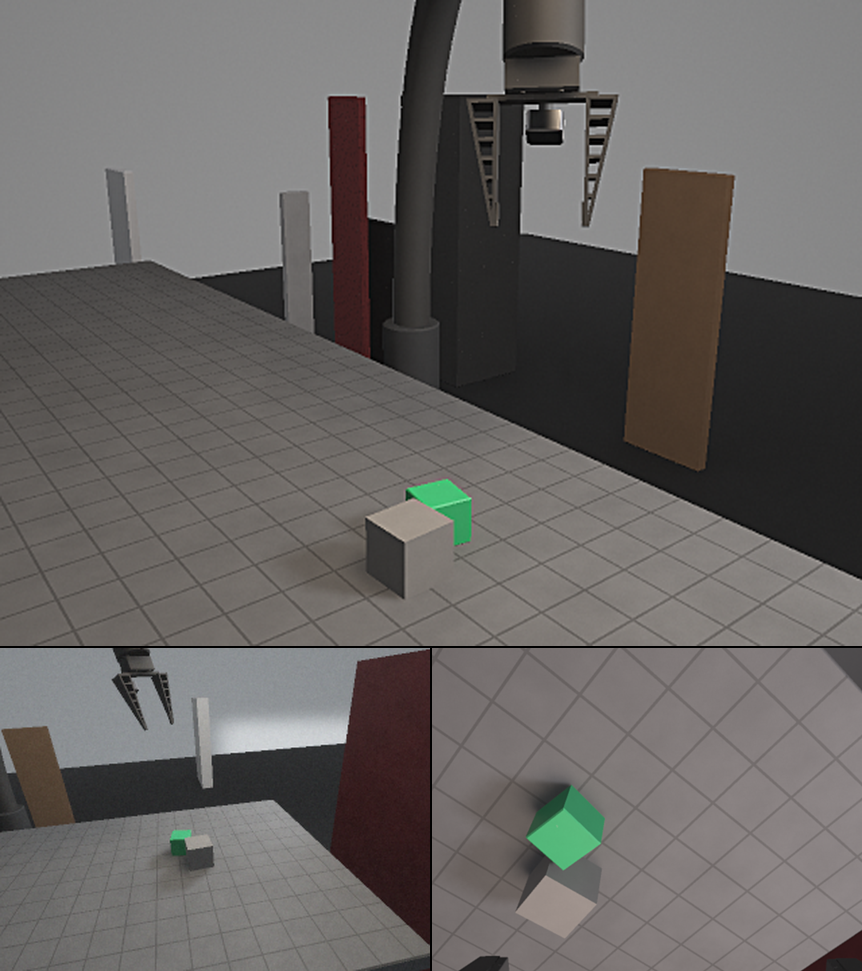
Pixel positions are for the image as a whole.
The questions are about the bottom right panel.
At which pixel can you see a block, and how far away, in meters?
[566, 828], 0.334 meters

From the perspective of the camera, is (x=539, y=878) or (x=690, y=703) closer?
(x=690, y=703)

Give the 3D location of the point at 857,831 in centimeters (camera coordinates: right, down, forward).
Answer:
(18.7, 1.9, 38.5)

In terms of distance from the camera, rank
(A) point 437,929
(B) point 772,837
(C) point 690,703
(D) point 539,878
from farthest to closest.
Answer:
(A) point 437,929
(B) point 772,837
(D) point 539,878
(C) point 690,703

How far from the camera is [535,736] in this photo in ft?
1.12

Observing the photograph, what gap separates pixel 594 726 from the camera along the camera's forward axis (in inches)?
13.29

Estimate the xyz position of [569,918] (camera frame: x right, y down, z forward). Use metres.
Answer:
(-0.066, 0.093, 0.369)

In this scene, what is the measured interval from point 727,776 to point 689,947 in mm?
199

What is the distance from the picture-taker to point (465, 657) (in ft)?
1.03

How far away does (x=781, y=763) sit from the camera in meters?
0.35

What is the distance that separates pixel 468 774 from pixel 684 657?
0.20 meters

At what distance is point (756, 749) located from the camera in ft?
1.14

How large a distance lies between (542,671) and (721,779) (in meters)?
0.16

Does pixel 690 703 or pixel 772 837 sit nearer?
pixel 690 703

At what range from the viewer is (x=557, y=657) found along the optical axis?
31.3 cm

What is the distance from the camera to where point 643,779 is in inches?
14.16

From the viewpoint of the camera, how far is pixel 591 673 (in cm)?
31.8

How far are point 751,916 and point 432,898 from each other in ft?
1.03
